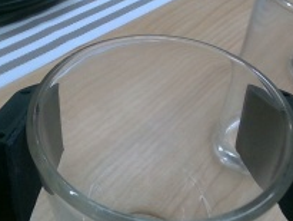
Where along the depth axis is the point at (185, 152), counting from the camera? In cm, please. 13.4 cm
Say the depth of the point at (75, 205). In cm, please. 6.1 cm
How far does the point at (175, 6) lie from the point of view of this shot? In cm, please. 34.7 cm
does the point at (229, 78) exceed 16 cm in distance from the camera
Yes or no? no
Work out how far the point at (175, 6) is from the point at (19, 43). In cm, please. 17.4 cm
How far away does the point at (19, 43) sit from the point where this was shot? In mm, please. 280 mm
